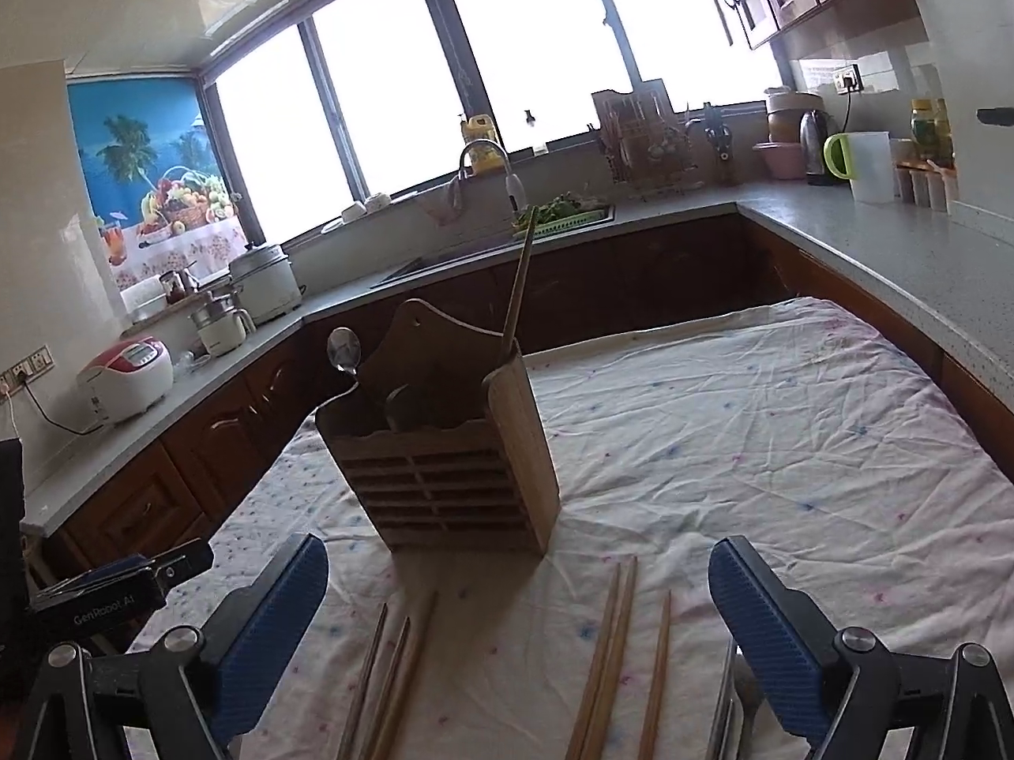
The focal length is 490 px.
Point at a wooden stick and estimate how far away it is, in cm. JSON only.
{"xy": [599, 660], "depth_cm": 24.4}
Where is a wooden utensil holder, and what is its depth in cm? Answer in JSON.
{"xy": [475, 483], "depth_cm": 32.0}
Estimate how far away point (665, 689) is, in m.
0.215
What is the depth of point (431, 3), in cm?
156.8
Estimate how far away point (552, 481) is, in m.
0.372
